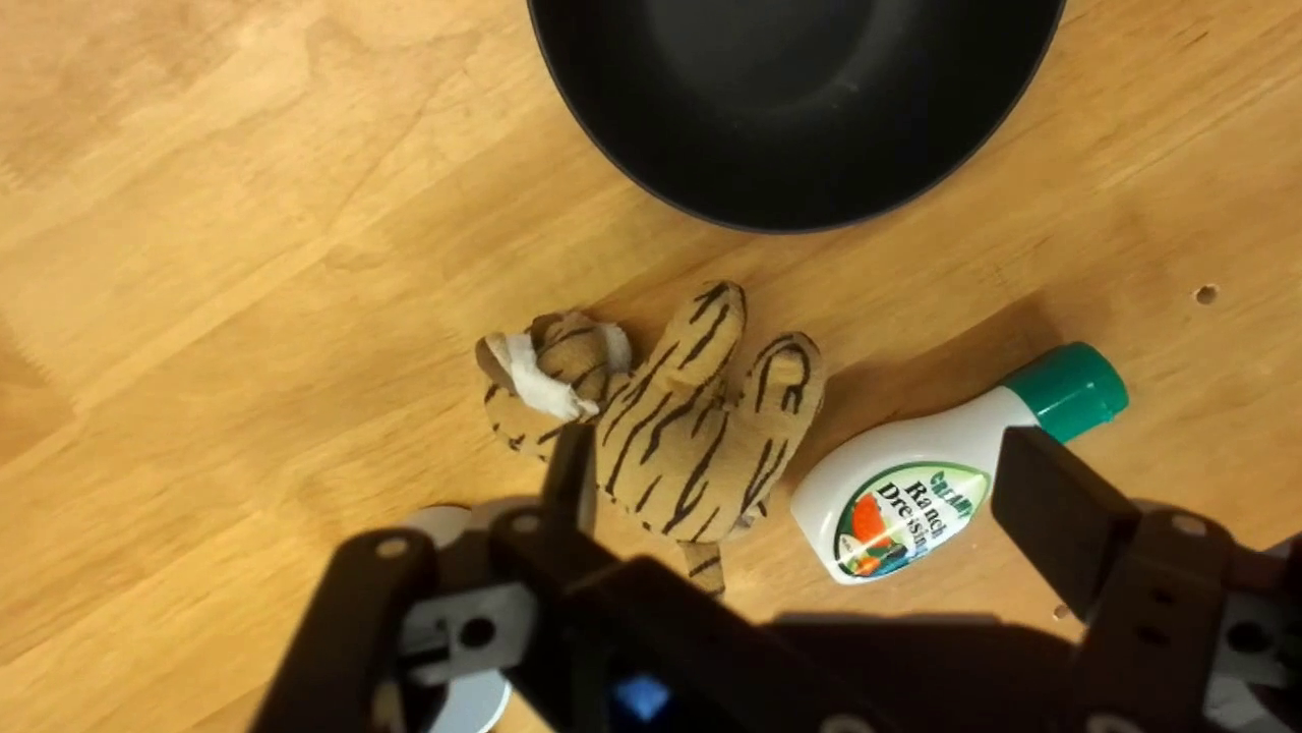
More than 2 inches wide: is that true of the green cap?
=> No
